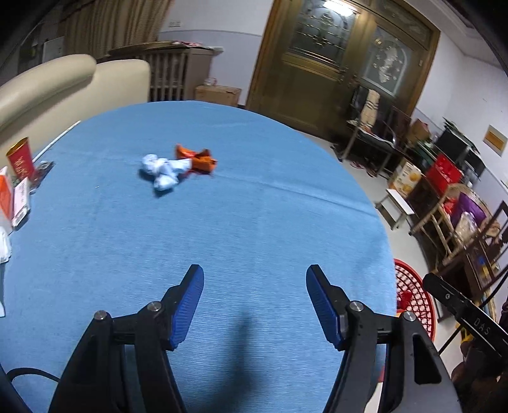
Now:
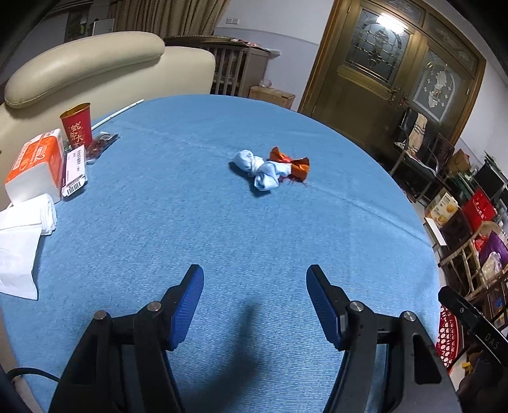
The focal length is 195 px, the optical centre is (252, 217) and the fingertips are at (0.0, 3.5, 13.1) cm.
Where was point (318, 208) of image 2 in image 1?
[222, 196]
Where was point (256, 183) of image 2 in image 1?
[155, 184]
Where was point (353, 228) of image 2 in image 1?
[264, 211]
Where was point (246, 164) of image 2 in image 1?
[148, 168]
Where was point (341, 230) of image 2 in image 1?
[247, 215]
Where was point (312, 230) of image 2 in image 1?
[211, 220]
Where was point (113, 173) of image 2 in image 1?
[49, 198]
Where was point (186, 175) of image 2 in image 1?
[101, 189]
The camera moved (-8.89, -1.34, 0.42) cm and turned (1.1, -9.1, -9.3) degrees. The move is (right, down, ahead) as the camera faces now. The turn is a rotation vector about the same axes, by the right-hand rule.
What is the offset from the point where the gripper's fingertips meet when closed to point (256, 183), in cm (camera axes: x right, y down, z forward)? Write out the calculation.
In image 1: (155, 184)
Lens distortion: too large to triangulate
Estimated depth: about 25.7 cm
Right of the camera: about 0.4 cm
Down from the camera: about -4.6 cm
Offset = (right, down, depth) - fingertips = (0.4, -4.6, 25.7) - (0.0, 3.5, 13.1) = (0.4, -8.1, 12.6) cm
Between the fingers? no
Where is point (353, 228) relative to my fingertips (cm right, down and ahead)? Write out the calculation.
In image 1: (264, 211)
Lens distortion: too large to triangulate
Estimated depth: about 25.9 cm
Right of the camera: about 14.7 cm
Down from the camera: about 1.5 cm
Offset = (right, down, depth) - fingertips = (14.7, 1.5, 25.9) - (0.0, 3.5, 13.1) = (14.7, -2.0, 12.8) cm
Between the fingers? no
